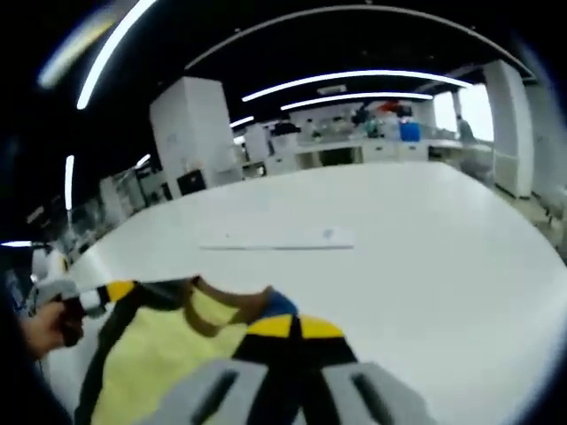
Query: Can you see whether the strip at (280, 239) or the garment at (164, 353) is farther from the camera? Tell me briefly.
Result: The strip sits farther back.
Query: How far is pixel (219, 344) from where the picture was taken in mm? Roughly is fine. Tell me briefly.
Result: That's 138mm.
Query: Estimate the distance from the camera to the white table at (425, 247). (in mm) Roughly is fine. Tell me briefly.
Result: About 184mm.
